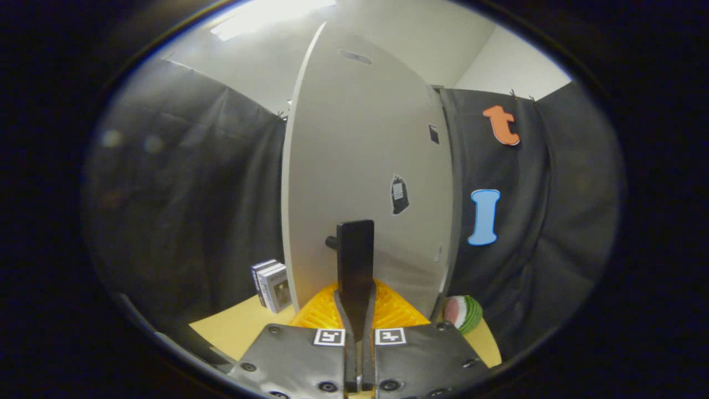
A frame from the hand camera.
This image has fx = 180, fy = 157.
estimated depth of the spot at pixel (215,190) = 26.6 inches.
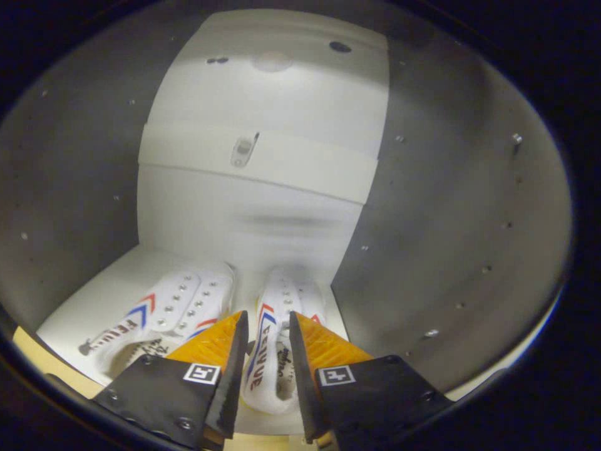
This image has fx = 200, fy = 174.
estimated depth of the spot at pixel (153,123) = 8.3 inches.
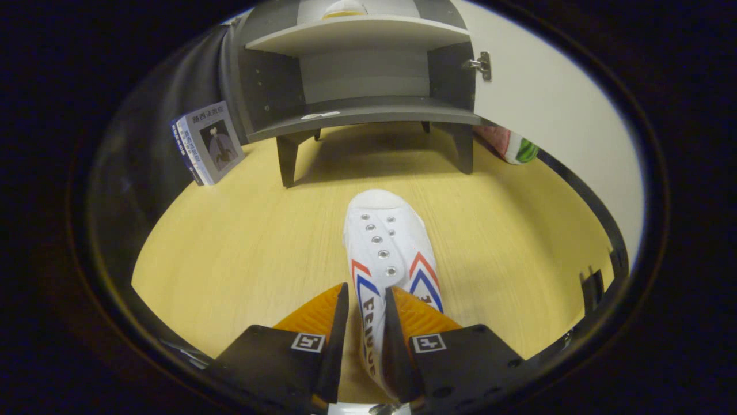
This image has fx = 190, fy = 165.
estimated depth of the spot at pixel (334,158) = 15.4 inches.
